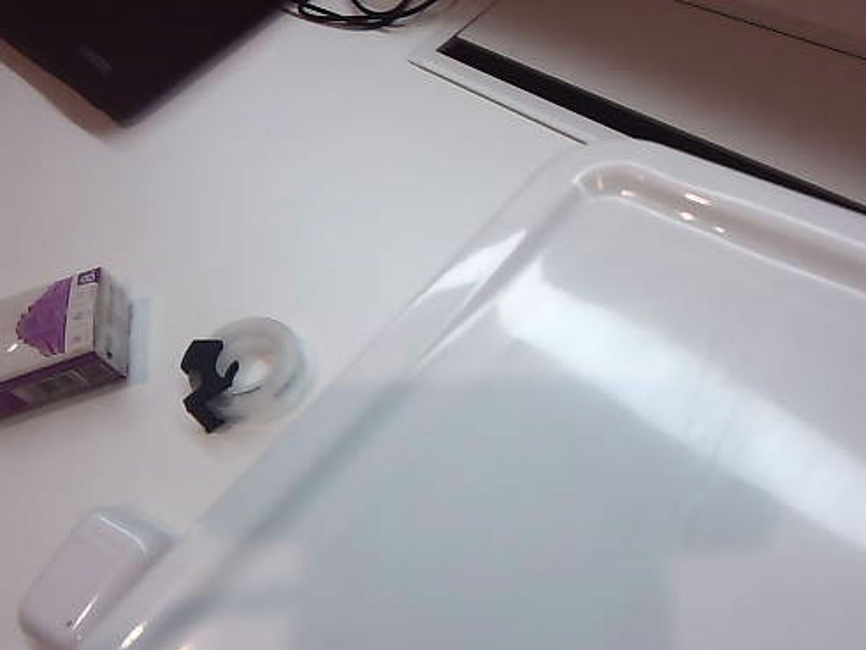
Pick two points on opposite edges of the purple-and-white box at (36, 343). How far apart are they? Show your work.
Physical span ≈ 5.4 cm
Endpoints: (20, 296), (55, 399)
Apparent span = √((55 − 20)² + (399 − 296)²) = 109 px
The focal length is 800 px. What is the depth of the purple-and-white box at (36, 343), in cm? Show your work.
Distance = focal length × physical span ÷ apparent span = 800 × 5.4 ÷ 109 = 39.6 cm
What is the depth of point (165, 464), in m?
0.35
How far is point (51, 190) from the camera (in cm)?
48.2
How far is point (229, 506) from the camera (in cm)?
32.6
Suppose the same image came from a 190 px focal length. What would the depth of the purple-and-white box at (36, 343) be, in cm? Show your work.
Distance = focal length × physical span ÷ apparent span = 190 × 5.4 ÷ 109 = 9.4 cm
